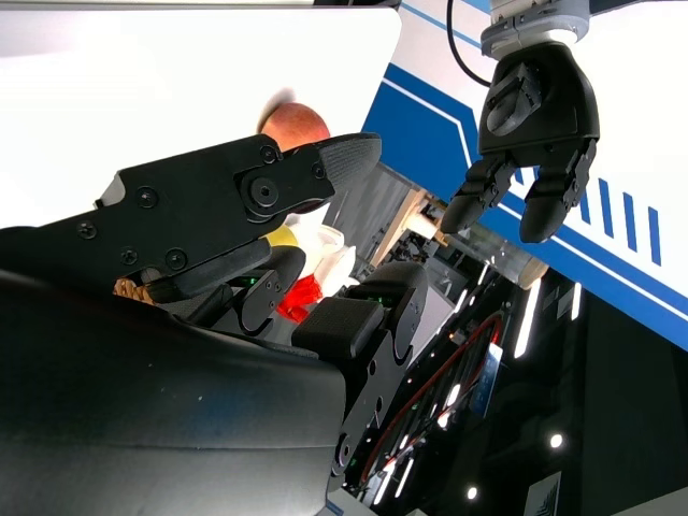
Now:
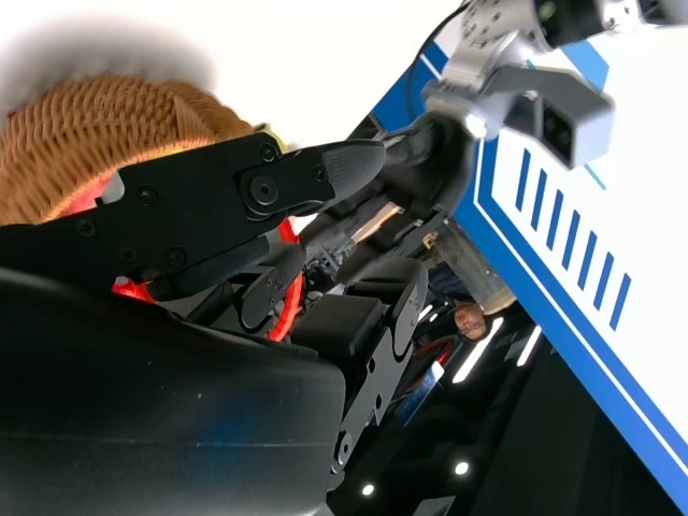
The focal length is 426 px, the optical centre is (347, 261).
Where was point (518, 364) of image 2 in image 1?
[573, 318]
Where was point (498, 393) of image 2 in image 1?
[564, 354]
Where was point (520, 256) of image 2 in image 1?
hidden
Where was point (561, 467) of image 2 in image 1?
[656, 406]
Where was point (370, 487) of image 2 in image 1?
[473, 489]
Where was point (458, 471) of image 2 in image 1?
[554, 444]
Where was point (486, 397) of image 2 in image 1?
[553, 361]
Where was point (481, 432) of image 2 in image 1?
[561, 398]
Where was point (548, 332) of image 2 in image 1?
[594, 288]
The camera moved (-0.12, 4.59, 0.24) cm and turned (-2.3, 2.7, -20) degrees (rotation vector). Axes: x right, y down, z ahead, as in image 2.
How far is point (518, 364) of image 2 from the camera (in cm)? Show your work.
Match in image 1: (573, 318)
Lens distortion: small
Without the rotation = (573, 318) rotated by (2.3, -2.7, 20) degrees = (518, 368)
Disparity in y = 368 − 364 = 4 px, too small to triangulate
Estimated depth ≈ 402.9 cm
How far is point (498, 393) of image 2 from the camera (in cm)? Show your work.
Match in image 1: (564, 354)
Lens distortion: small
Without the rotation = (564, 354) rotated by (2.3, -2.7, 20) degrees = (497, 398)
Disparity in y = 398 − 393 = 5 px, too small to triangulate
Estimated depth ≈ 383.3 cm
